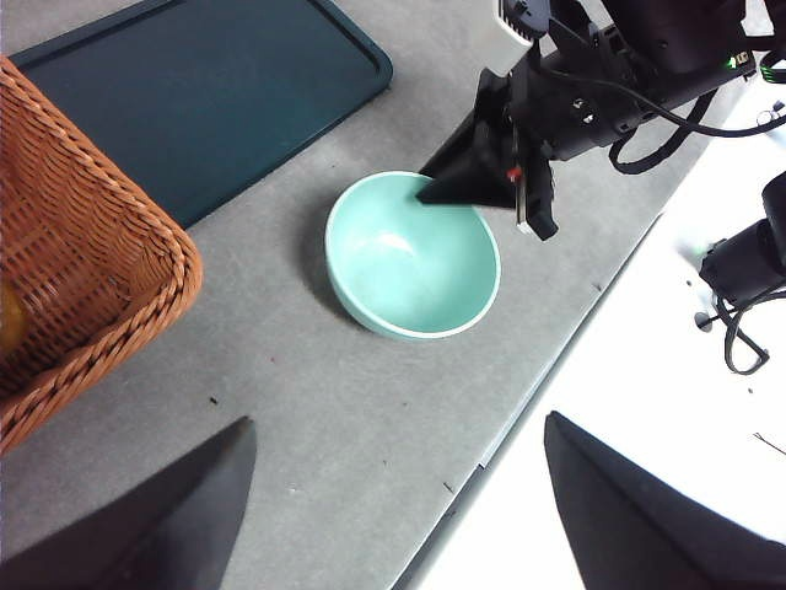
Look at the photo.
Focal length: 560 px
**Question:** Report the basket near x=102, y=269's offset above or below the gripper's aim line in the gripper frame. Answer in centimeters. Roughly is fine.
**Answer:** down: 3 cm

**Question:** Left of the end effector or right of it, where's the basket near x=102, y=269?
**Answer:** left

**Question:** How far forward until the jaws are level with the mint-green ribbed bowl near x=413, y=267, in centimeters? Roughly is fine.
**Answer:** 29 cm

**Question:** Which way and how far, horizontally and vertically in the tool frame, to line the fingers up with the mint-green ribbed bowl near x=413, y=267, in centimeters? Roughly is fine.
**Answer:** right: 1 cm / down: 5 cm

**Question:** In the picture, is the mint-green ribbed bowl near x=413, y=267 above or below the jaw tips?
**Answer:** above

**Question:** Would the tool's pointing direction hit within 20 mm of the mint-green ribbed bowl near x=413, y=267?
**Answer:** no

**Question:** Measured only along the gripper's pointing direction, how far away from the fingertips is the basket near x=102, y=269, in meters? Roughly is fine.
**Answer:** 0.21 m

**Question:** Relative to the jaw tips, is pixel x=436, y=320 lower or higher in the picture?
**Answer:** higher

